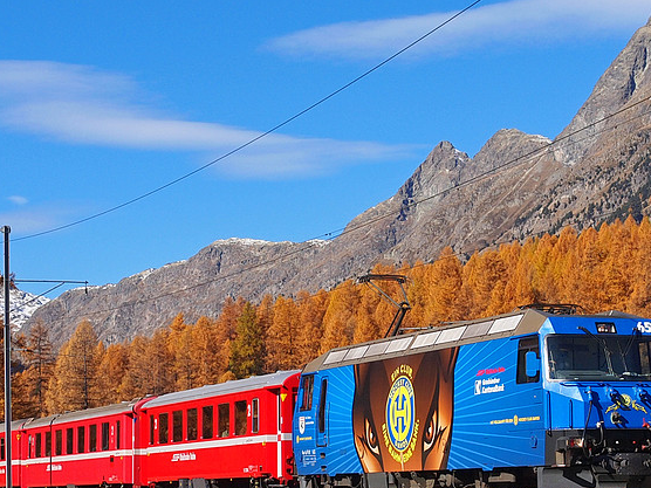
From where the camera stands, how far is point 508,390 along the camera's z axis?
27.3 m

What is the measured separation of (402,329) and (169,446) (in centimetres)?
1311

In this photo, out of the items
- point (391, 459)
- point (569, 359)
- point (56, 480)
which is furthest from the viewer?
point (56, 480)

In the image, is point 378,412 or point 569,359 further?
point 378,412

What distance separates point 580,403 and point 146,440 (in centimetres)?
2326

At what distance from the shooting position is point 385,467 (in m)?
32.7

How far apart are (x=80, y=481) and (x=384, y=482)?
816 inches

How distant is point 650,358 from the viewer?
27072 mm

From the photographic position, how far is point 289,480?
122ft

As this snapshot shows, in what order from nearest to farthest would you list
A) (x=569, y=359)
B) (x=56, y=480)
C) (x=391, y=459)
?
1. (x=569, y=359)
2. (x=391, y=459)
3. (x=56, y=480)

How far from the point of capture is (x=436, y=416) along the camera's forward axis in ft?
99.8

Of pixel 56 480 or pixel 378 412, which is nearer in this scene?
pixel 378 412

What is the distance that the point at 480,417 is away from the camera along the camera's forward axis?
93.5 ft

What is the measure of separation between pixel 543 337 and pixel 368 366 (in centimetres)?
817

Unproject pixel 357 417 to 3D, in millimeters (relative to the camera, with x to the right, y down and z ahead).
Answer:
(922, 4980, 33869)

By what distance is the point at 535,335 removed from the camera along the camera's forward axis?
2653 cm

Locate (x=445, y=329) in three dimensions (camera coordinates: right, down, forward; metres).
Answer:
(3.12, 2.24, 30.87)

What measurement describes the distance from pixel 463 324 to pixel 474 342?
2.85 ft

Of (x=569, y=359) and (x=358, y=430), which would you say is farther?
(x=358, y=430)

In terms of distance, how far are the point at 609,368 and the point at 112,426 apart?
2590cm

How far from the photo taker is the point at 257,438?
38.3m

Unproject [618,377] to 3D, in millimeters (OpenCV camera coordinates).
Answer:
(6522, 2979, 26292)

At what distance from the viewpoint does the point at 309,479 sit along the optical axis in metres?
37.0
